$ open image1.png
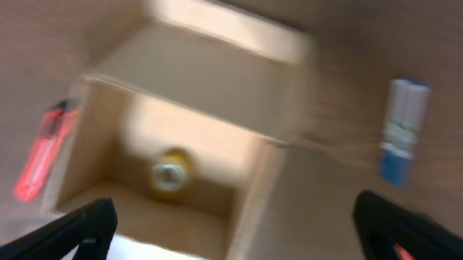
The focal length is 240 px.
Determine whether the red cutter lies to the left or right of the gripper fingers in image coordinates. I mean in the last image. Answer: Left
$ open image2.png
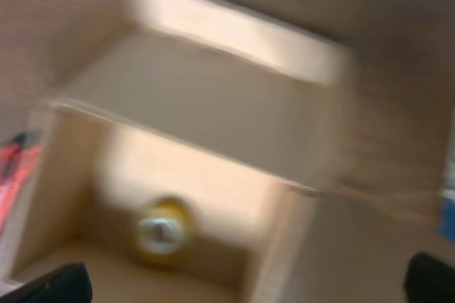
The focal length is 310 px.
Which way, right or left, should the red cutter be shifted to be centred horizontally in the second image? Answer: Right
